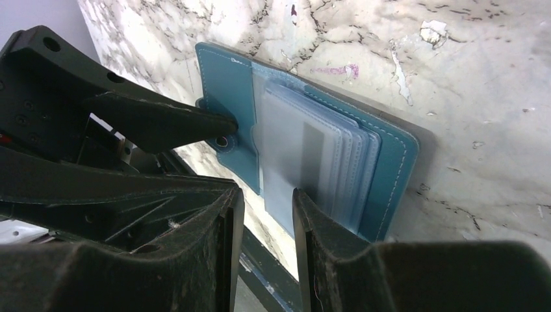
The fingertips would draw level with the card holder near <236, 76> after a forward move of 2.6 inches.
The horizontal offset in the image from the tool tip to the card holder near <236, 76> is 0.8 inches left.
